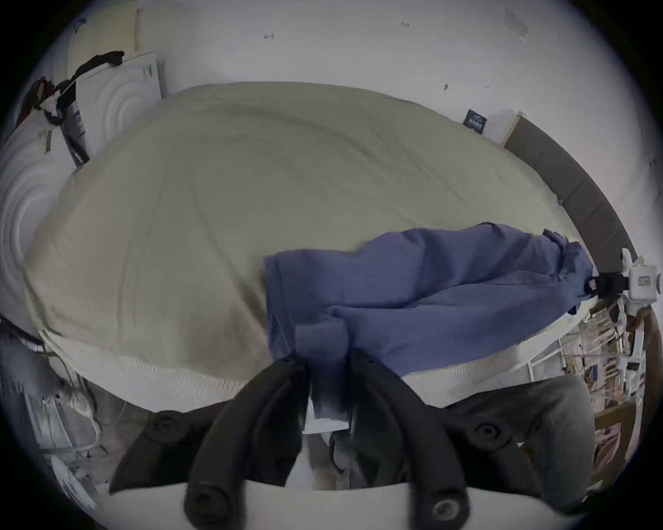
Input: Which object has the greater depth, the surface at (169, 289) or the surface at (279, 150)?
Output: The surface at (279, 150) is farther.
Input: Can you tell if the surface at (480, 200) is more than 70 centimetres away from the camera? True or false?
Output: false
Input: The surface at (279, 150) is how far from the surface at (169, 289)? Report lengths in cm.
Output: Best guess: 22.7 centimetres.
